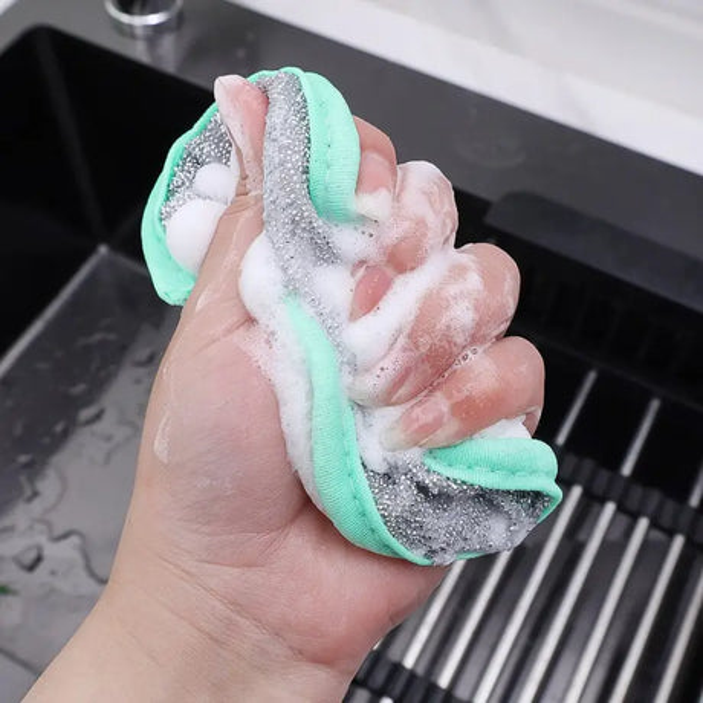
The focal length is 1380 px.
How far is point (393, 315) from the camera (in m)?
0.35
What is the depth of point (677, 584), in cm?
48.0
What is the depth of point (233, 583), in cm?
38.1
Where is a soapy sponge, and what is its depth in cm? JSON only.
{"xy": [321, 340], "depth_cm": 34.5}
